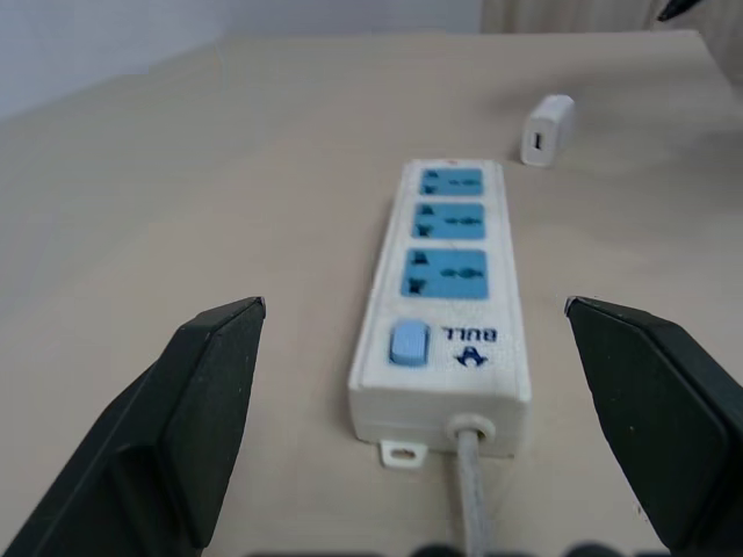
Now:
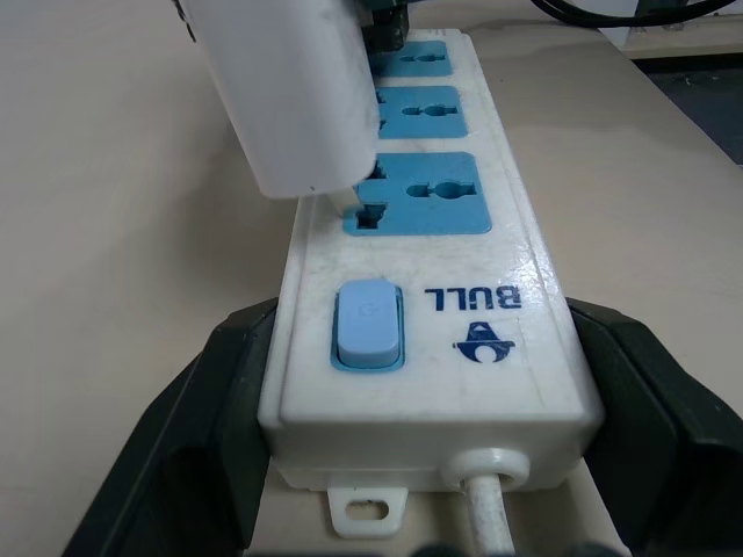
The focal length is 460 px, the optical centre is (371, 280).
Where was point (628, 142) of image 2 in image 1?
out of view
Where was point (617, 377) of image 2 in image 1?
on the gripper
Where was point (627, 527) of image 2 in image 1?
on the gripper
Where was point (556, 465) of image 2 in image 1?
on the gripper
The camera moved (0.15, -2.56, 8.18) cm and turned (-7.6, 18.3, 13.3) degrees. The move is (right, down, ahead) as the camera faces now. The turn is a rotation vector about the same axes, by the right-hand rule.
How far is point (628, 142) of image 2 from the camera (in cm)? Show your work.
Same point in image 1: out of view, so can't triangulate
Depth ~ 18.8 cm
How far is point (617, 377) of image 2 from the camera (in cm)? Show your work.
Same point in image 1: it moves with the camera, so can't triangulate
Depth ~ 7.1 cm
